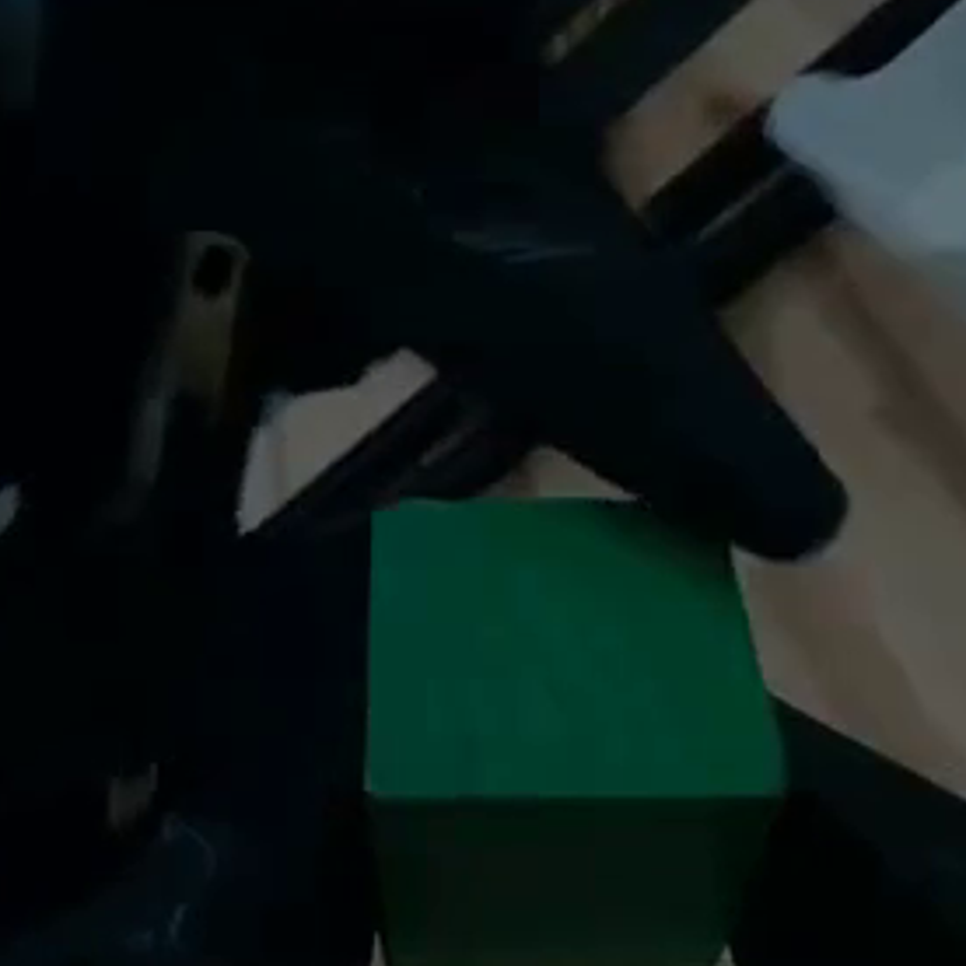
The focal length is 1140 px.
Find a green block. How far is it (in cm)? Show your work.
Pixel: (572, 733)
Edges: (369, 736), (775, 736)
Span in pixels = 775 - 369 = 406 px
Physical span ≈ 3.0 cm
Distance = focal length × physical span / span in pixels = 1140 × 3.0 / 406 = 8.4 cm
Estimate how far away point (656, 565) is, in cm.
9.5
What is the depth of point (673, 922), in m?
0.09
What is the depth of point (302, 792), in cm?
7.9
